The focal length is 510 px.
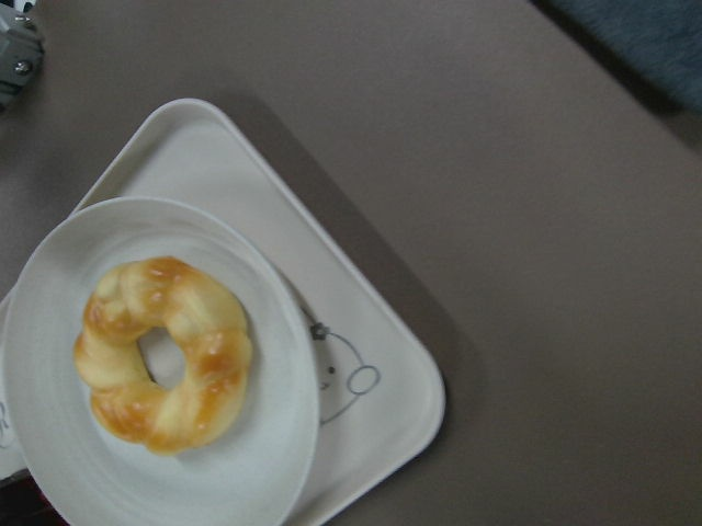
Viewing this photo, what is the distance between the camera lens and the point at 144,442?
0.266 meters

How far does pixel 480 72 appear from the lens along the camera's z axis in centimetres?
22.8

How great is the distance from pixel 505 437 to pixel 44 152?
0.310 metres

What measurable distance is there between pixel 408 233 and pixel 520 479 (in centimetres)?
12.5

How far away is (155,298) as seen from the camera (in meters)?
0.261

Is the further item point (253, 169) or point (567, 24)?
point (253, 169)

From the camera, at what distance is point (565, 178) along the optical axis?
0.220 metres

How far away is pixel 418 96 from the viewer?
0.778ft

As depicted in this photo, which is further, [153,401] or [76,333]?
[76,333]

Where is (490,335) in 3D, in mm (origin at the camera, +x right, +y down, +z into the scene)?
(64, 35, 235)

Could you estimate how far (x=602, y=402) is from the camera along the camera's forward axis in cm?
22.1

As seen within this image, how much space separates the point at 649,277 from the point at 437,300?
0.090m

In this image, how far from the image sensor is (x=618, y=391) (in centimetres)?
21.9

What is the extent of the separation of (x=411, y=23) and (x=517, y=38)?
4.8 cm

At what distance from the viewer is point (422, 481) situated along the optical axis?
0.819 feet

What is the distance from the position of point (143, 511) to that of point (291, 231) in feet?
0.595

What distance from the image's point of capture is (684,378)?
0.691 ft

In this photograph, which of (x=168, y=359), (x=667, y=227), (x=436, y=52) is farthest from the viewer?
(x=168, y=359)

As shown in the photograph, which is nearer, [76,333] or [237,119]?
[237,119]

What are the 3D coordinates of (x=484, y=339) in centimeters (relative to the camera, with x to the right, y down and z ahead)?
(6.1, 3.6, 23.6)

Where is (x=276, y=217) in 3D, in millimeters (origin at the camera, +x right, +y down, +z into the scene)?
(-39, -23, 264)

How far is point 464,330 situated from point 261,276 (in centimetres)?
10.4

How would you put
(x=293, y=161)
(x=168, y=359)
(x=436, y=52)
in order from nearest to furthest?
1. (x=436, y=52)
2. (x=293, y=161)
3. (x=168, y=359)
